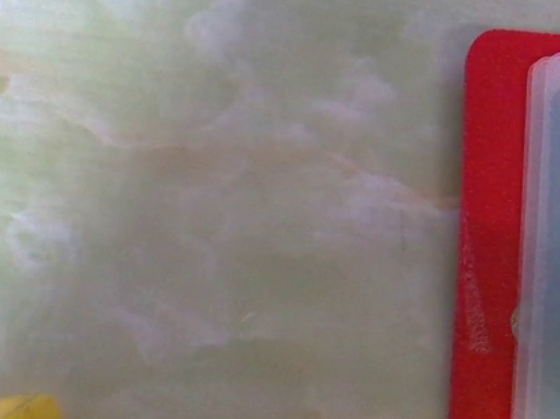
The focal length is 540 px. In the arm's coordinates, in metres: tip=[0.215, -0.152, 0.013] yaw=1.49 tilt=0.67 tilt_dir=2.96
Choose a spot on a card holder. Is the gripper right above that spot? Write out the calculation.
Card holder: pixel (486, 303)
Going straight down, the gripper lands at: (318, 387)
Gap right in the picture ≈ 0.031 m
Gap up in the picture ≈ 0.016 m
Picture right, in the arm's axes = (cos(yaw), sin(yaw)) = (cos(1.49), sin(1.49)) = (0.081, 0.997)
Picture up, in the arm's axes = (-sin(yaw), cos(yaw)) = (-0.997, 0.081)
Move = gap right * picture right + gap up * picture up = 0.031 * (0.081, 0.997) + 0.016 * (-0.997, 0.081) = (-0.013, 0.032) m
Goal = tip + move = (0.215, -0.152) + (-0.013, 0.032) = (0.202, -0.120) m
Length of the move = sqrt((-0.013)^2 + 0.032^2) = 0.035 m
Lined up (within 0.02 m)? 0.035 >= 0.02, so no
